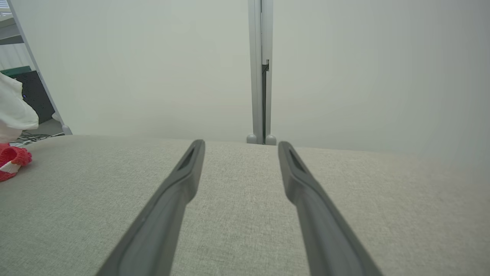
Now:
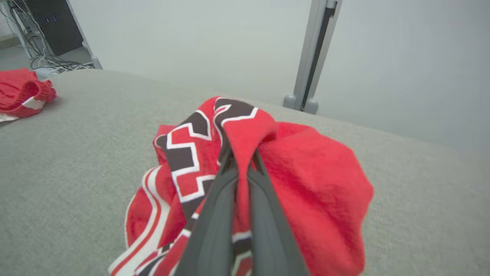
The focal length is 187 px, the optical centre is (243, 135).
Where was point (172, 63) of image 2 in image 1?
[143, 122]
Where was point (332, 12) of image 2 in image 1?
[267, 67]
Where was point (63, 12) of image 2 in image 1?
[33, 89]
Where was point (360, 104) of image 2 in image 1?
[309, 133]
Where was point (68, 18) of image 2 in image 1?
[38, 94]
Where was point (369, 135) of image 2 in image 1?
[305, 152]
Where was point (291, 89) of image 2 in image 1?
[250, 129]
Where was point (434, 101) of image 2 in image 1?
[363, 120]
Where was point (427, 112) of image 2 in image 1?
[361, 130]
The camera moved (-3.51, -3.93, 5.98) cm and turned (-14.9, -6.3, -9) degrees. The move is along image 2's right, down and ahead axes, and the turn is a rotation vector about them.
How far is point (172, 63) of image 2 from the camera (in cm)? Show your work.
Same point in image 1: (143, 122)
Lens distortion: small
Without the rotation = (143, 122) rotated by (14.9, 6.3, 9) degrees = (170, 59)
Parallax in y = 59 - 63 = -4 px, too small to triangulate
Depth ~ 72.0 cm
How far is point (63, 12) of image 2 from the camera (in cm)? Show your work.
Same point in image 1: (33, 89)
Lens distortion: too large to triangulate
Depth ~ 147.9 cm
